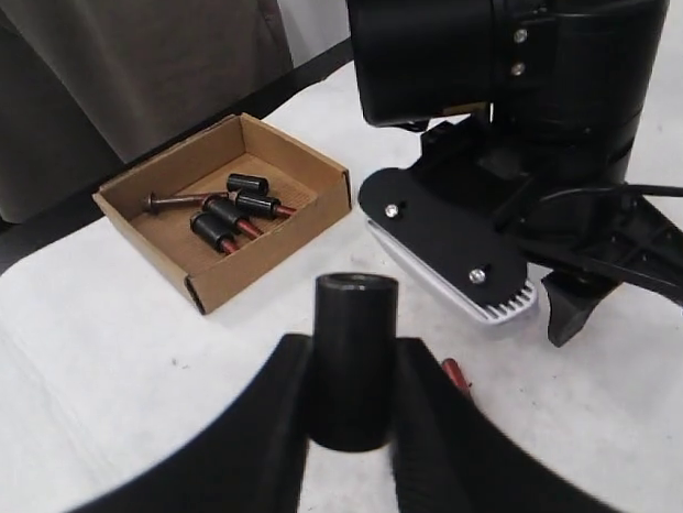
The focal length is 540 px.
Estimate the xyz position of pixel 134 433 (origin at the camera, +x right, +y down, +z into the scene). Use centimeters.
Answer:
(-12.2, 10.4, 33.0)

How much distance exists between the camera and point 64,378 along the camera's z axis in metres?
0.366

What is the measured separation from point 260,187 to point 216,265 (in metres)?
0.117

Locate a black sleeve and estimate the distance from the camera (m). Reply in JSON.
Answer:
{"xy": [354, 360], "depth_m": 0.112}

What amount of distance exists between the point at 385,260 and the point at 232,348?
12.6 centimetres

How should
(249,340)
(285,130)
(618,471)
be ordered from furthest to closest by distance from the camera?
(285,130) → (249,340) → (618,471)

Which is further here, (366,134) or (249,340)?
(366,134)

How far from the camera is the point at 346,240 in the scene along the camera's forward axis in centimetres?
42.4

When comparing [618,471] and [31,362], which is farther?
[31,362]

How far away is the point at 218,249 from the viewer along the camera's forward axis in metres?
0.426

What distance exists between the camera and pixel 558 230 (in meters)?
0.222

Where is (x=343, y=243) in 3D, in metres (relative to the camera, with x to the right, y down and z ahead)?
(0.002, -0.010, 0.422)

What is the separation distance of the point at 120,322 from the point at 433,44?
313mm

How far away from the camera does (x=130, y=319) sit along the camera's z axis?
15.56 inches

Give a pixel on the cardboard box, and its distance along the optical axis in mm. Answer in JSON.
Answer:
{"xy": [268, 244], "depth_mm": 394}

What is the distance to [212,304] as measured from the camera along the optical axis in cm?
38.5

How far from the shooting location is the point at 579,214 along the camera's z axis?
21.4 centimetres

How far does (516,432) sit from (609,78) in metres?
0.196

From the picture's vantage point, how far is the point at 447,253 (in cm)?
18.5
